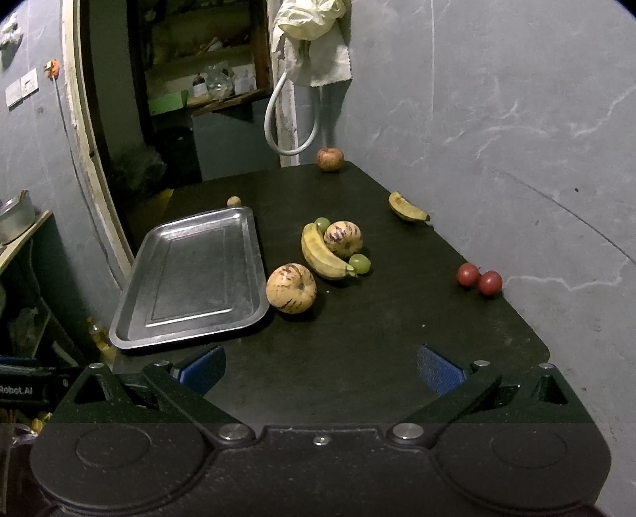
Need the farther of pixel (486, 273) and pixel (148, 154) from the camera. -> pixel (148, 154)
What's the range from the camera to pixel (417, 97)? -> 41.0 cm
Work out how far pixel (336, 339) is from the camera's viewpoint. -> 30.1 cm
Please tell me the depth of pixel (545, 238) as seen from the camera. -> 25.5 cm
